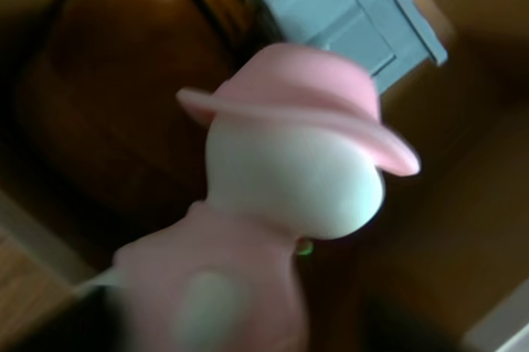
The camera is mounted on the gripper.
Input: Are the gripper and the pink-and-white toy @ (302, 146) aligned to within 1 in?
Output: no
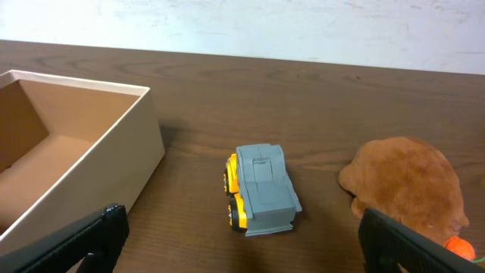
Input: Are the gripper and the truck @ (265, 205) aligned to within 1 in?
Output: no
